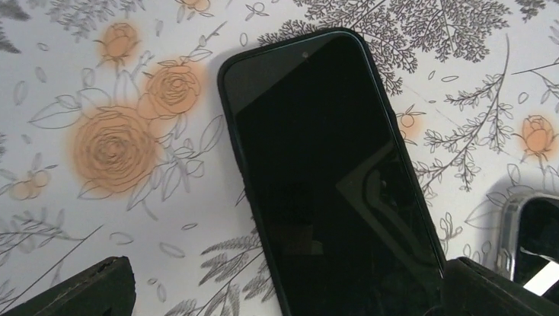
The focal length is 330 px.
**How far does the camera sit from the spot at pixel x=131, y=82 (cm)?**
16.8

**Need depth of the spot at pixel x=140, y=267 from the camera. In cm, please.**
15.4

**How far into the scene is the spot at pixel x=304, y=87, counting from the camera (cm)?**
15.6

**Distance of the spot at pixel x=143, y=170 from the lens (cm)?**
16.1

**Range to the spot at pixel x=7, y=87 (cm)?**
16.7

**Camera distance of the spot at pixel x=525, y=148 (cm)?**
16.5

